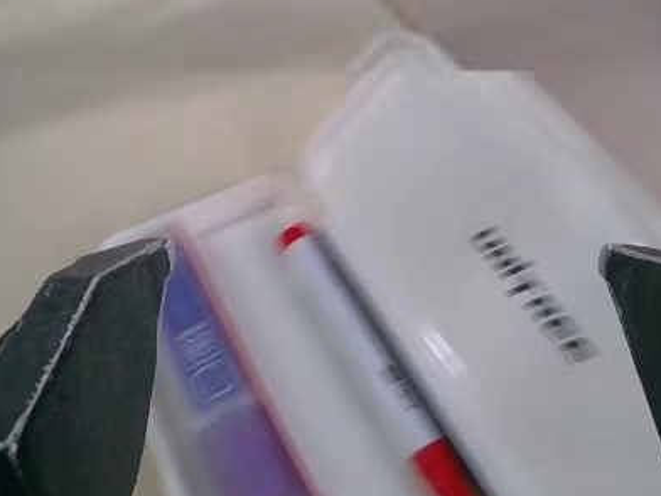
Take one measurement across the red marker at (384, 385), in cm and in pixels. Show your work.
Physical span ≈ 1.4 cm
Edge pixels: (369, 395), (403, 374)
Apparent span = √((403 - 369)² + (395 - 374)²) = 40 px
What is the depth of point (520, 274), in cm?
21.7
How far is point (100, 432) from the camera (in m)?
0.07
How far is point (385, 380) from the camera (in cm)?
22.6
